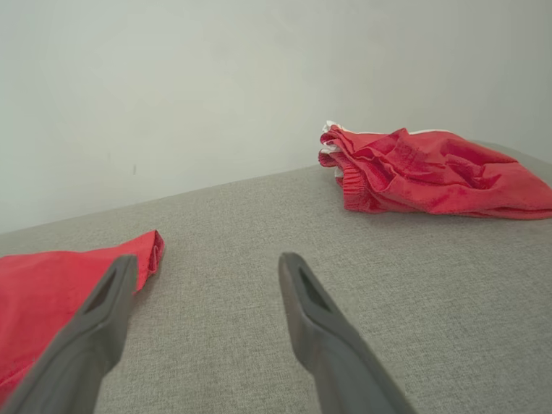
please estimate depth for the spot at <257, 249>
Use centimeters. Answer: 29.6
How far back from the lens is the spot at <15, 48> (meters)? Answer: 0.486
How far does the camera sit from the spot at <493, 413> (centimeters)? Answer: 16.6
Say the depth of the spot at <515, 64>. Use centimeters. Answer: 63.2
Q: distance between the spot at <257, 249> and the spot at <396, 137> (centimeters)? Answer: 14.3
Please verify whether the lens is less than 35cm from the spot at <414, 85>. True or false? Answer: false
